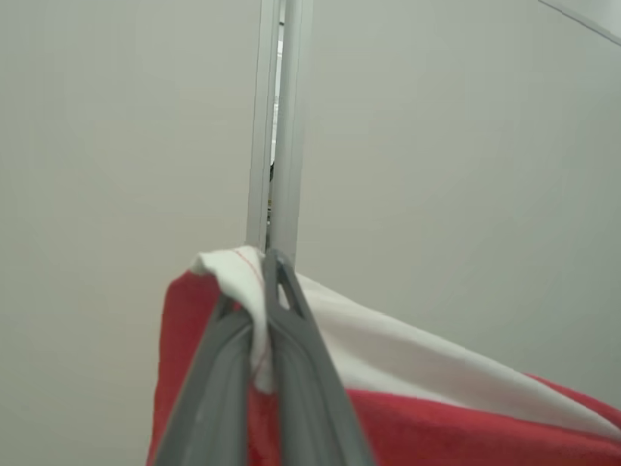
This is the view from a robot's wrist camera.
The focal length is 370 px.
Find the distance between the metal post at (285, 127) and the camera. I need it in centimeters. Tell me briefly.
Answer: Looks like 49.0 centimetres.
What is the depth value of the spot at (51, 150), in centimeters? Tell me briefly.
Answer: 35.8 centimetres or so.
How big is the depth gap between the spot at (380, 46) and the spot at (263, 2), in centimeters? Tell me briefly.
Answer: Approximately 8.7 centimetres.
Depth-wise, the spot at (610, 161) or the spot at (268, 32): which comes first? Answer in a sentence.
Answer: The spot at (268, 32) is nearer.
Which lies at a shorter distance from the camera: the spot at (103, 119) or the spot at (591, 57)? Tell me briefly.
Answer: The spot at (103, 119), I think.
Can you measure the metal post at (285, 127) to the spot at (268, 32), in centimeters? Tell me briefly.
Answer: Just about 12.1 centimetres.
